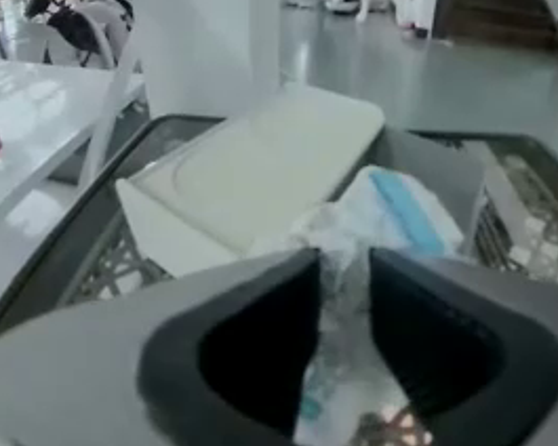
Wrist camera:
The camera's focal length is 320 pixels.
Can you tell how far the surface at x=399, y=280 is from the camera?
around 4.0 inches
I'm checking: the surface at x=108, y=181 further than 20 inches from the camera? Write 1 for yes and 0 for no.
0
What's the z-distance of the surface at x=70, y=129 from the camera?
around 15.6 inches
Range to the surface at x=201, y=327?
around 3.0 inches
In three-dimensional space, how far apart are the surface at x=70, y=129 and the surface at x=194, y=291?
around 16.6 inches
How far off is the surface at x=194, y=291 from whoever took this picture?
around 3.6 inches
